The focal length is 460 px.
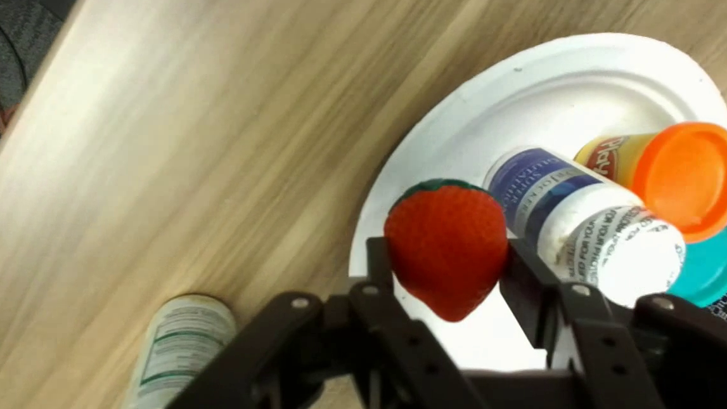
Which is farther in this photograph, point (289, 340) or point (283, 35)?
point (283, 35)

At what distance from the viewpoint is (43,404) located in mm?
235

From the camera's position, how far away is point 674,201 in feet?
0.647

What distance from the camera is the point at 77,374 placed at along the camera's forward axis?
0.233 meters

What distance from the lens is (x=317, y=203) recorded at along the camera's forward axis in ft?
0.736

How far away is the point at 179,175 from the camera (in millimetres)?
205

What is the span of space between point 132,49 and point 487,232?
15.2 cm

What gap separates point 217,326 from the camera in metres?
0.214

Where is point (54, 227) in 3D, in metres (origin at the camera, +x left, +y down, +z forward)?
(0.135, 0.010, 0.203)

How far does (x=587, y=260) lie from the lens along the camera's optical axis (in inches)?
6.58

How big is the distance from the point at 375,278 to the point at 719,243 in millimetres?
190

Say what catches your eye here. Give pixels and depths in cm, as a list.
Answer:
- orange-lidded tub (691, 179): 19.7 cm
- blue label (532, 186): 20.1 cm
- red strawberry (447, 242): 14.9 cm

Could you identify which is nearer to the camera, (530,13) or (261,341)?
(261,341)

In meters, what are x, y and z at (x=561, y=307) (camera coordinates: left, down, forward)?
(-0.050, 0.026, 0.119)

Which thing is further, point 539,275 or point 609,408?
point 539,275

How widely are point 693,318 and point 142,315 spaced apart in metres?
0.222

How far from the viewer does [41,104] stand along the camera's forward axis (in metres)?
0.184

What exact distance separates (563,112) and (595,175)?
0.163ft
